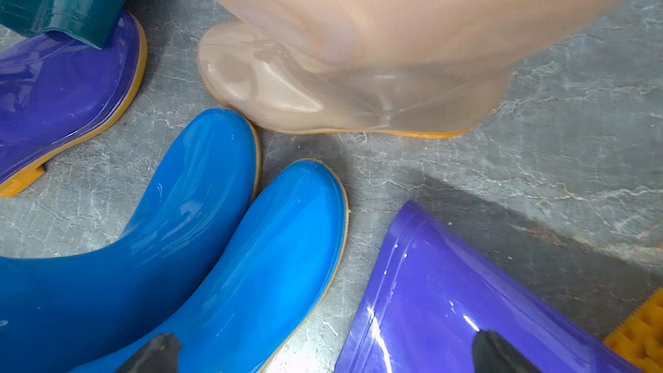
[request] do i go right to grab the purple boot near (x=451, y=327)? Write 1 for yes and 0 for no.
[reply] 1
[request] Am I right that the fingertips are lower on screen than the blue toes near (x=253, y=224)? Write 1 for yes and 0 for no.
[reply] 1
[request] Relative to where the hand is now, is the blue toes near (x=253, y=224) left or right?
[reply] Left
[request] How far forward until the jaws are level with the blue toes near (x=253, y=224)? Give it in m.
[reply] 0.134m
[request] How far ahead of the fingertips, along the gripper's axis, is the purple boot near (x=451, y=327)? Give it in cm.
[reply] 7.8cm
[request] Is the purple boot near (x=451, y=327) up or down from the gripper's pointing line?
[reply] Down
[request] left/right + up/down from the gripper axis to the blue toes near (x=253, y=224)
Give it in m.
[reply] Left 0.055m; down 0.059m
